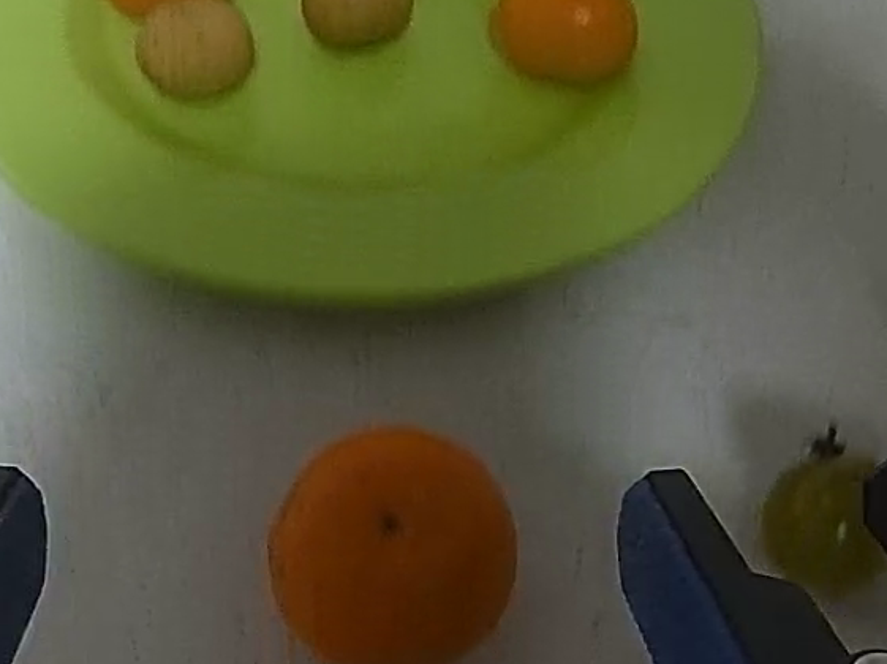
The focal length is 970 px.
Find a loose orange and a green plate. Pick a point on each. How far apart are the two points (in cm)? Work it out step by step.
Loose orange: pixel (391, 547), depth ≈ 14.0 cm
Green plate: pixel (675, 136), depth ≈ 21.5 cm
Offset in the image plane ≈ 9.9 cm
Depth offset = 21.5 − 14.0 = 7.5 cm
Distance = √(offset in the image plane² + depth offset²) = √(9.9² + 7.5²) = 12.4 cm
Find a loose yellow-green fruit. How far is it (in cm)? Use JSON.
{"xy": [819, 519], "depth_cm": 15.3}
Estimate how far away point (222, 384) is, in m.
0.194
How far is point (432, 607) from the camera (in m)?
0.139
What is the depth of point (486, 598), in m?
0.143
